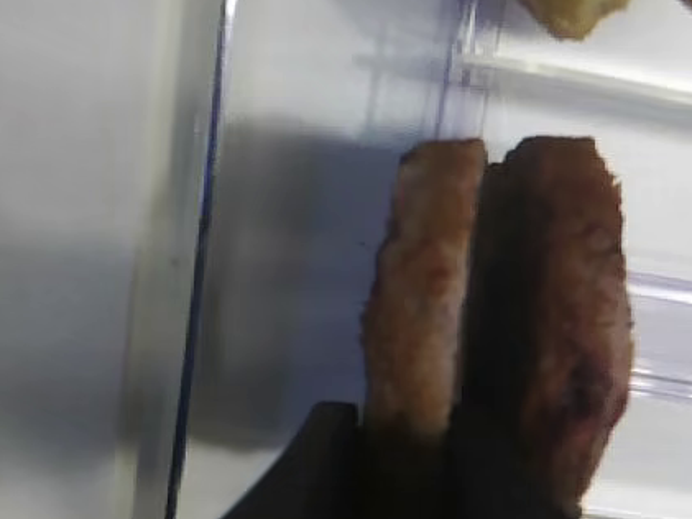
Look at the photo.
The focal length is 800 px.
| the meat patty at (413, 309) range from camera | 11.0 cm |
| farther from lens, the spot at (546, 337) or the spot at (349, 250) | the spot at (349, 250) |
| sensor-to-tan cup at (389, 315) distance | no tan cup in this image |
